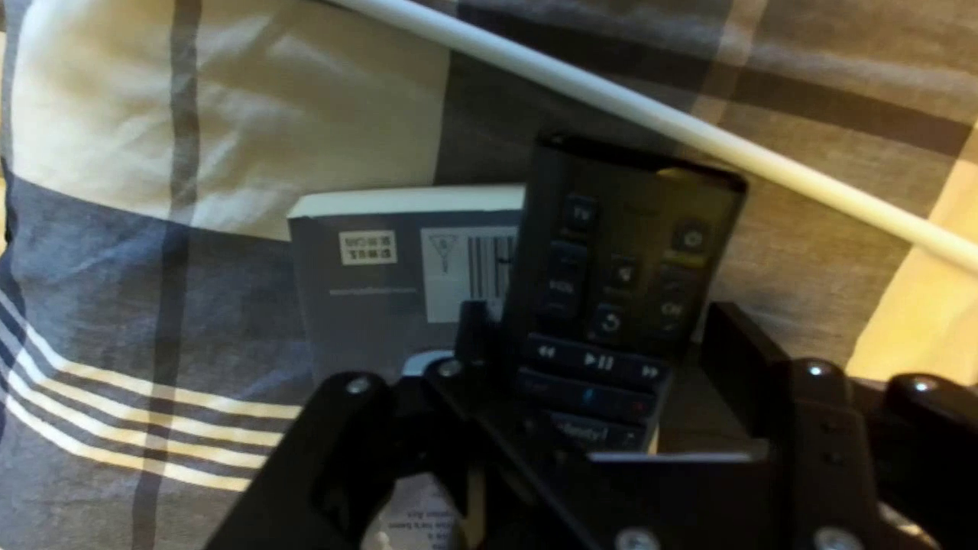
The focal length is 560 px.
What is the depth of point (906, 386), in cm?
11.5
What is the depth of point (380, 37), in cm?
15.8
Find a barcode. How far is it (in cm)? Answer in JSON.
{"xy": [489, 267], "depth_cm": 15.8}
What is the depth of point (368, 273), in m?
0.160
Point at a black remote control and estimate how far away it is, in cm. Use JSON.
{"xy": [623, 267], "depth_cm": 13.5}
